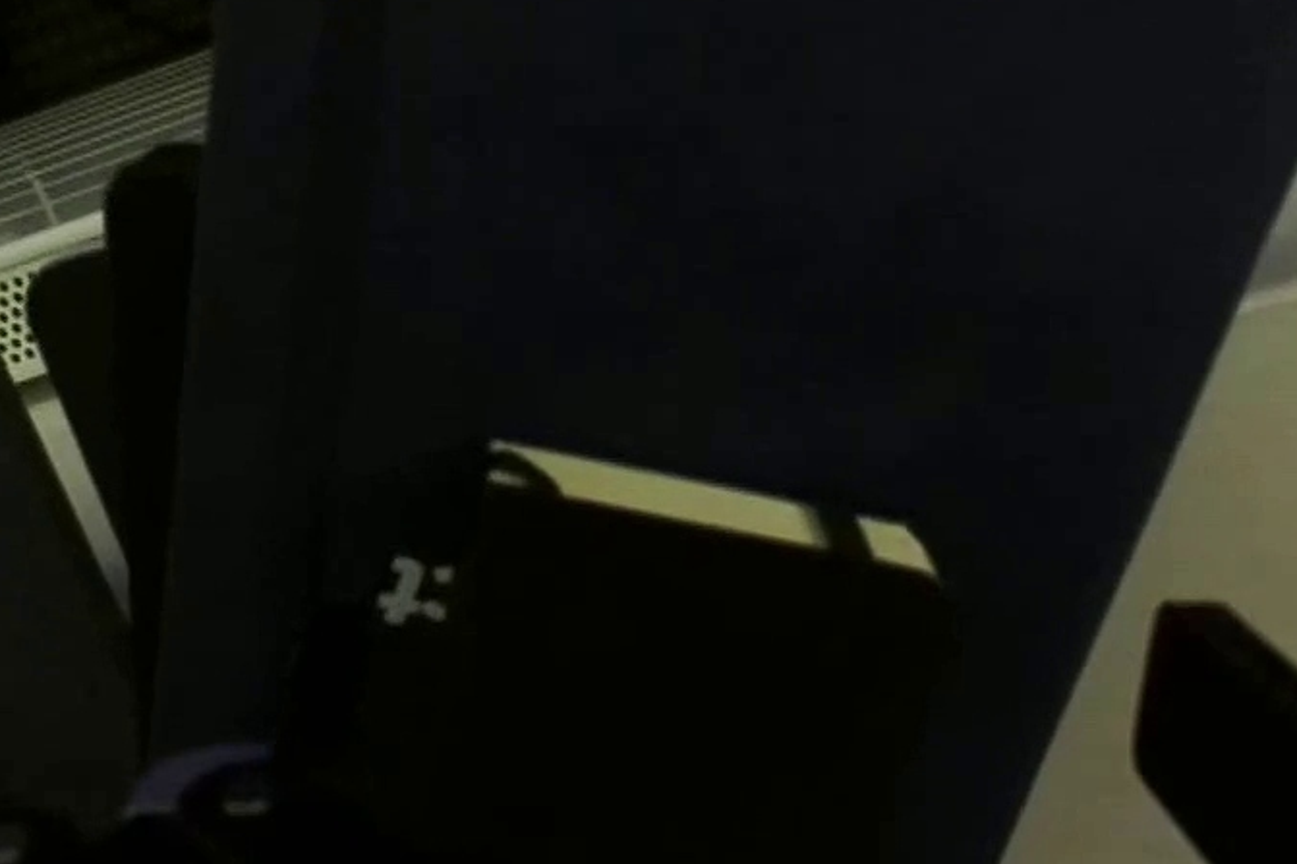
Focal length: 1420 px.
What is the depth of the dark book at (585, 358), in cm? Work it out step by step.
Physical size ≈ 13.8 cm
Edges: (195, 279), (1161, 476)
Size in the image = sqrt((1161 - 195)^2 + (476 - 279)^2) = 986 px
Distance from the camera = focal length * physical size / size in the image = 1420 * 13.8 / 986 = 19.9 cm
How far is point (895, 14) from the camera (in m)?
0.175
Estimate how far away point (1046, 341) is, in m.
0.193
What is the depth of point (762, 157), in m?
0.183
